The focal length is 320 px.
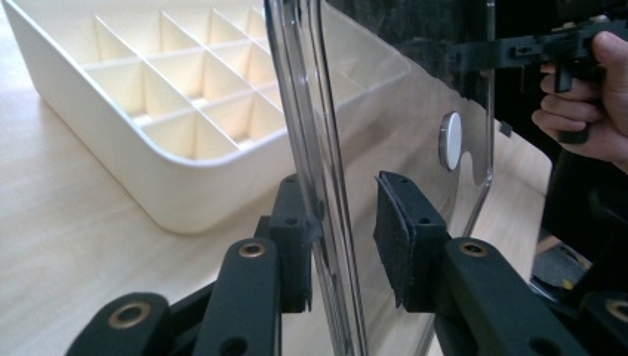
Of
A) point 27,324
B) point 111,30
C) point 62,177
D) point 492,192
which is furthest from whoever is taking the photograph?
point 492,192

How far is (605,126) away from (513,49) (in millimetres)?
136

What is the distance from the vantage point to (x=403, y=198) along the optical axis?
0.292 feet

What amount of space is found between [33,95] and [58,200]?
10.3 centimetres

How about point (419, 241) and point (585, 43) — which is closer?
point (419, 241)

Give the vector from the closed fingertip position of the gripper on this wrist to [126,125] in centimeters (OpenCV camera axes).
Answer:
(-10.3, -3.3, 4.6)

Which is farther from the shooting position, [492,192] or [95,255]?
[492,192]

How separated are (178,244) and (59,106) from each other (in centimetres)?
13.1

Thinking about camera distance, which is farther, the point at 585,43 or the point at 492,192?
the point at 492,192

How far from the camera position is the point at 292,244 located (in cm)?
7.7

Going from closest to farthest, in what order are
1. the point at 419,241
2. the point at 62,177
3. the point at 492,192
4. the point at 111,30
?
1. the point at 419,241
2. the point at 62,177
3. the point at 111,30
4. the point at 492,192

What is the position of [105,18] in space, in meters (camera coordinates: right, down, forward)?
(-0.166, -0.128, 0.256)

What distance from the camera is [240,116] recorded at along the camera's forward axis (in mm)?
265

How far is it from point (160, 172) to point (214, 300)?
0.125 meters

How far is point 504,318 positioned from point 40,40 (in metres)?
0.252

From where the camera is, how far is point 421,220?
7.8 centimetres

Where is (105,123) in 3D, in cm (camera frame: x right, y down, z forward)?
(-11.6, -3.0, 17.8)

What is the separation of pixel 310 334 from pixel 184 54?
232 mm

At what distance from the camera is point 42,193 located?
0.638 ft

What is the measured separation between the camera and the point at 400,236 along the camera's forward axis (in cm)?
8.2

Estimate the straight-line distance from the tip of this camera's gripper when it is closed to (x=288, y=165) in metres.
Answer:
0.134

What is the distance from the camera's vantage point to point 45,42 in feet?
0.593

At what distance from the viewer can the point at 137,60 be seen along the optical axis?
233mm

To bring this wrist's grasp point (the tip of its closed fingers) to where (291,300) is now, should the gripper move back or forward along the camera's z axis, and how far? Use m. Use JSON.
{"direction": "back", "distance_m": 0.034}

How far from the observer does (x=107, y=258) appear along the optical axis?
0.604 ft

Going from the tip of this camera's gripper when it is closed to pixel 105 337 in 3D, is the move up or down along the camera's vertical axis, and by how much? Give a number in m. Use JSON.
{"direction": "down", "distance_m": 0.019}

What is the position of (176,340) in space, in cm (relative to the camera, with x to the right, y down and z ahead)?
(-2.6, 3.1, 6.1)
